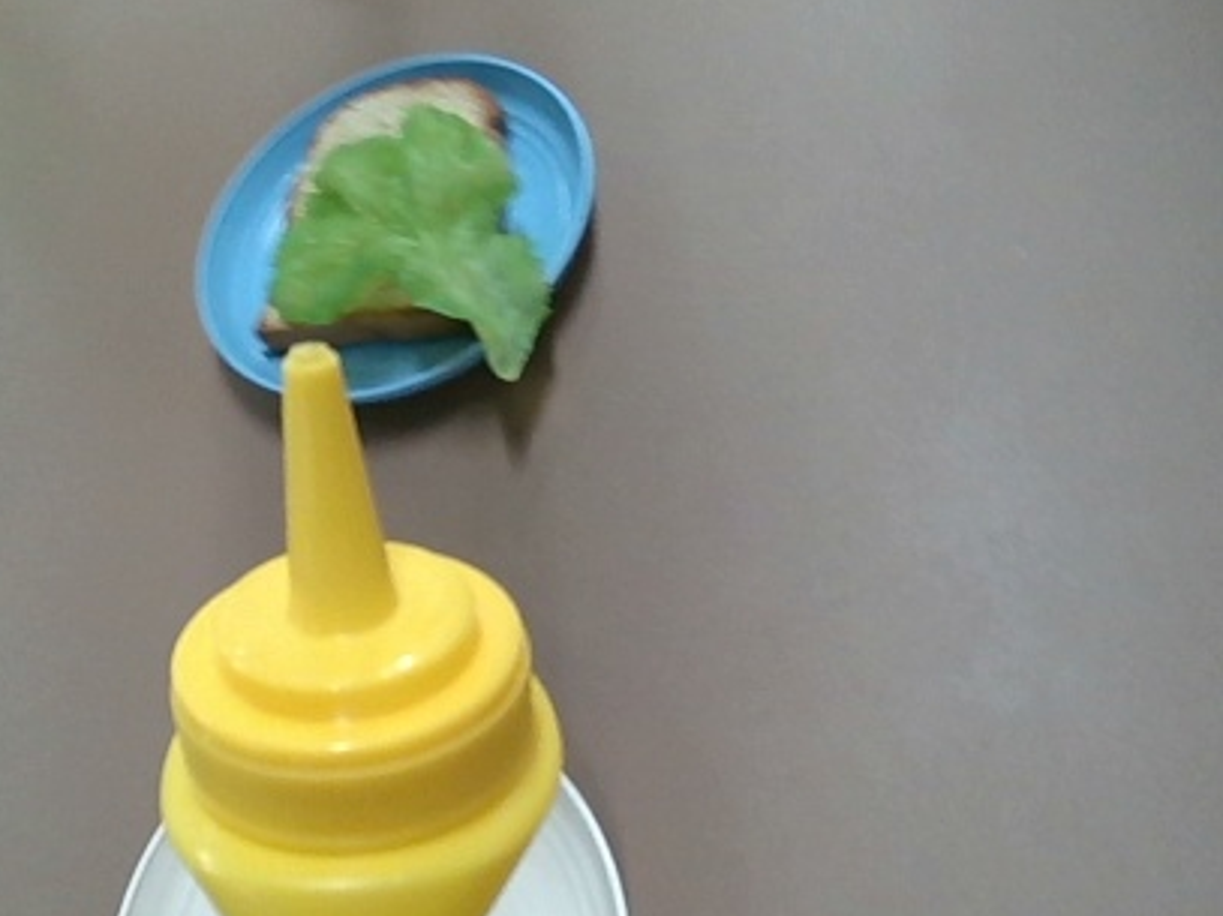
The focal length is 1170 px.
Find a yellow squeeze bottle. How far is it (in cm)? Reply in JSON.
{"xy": [362, 761], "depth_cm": 10.9}
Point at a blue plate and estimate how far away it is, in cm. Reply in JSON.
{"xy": [551, 139], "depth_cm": 53.7}
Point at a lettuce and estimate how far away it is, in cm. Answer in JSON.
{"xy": [395, 229], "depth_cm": 51.7}
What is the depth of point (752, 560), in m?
0.44
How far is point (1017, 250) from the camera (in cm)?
45.4
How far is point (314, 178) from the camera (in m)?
0.56
